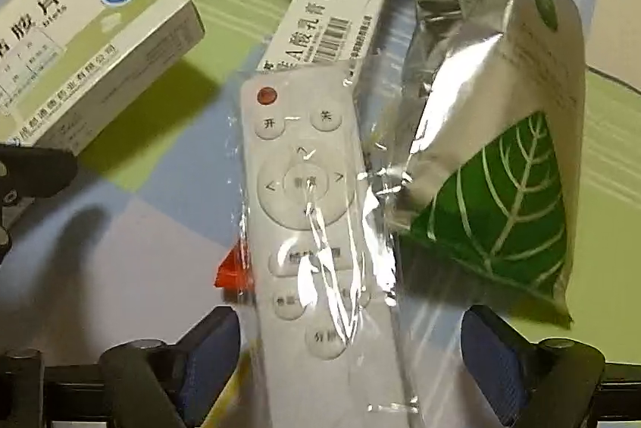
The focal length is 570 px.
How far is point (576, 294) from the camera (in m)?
0.204
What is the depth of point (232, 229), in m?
0.203
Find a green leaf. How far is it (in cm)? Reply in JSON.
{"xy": [495, 215], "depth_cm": 18.3}
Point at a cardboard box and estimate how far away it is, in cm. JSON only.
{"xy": [82, 40], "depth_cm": 18.8}
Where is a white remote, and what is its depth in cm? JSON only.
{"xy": [331, 369], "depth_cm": 12.7}
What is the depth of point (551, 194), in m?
0.196
